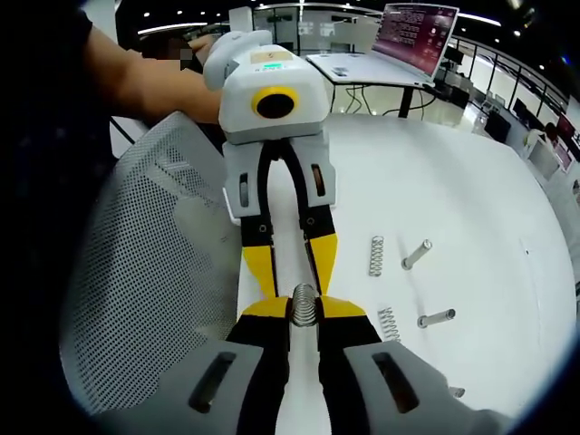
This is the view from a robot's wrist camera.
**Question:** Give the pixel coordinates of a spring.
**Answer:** (304, 304)

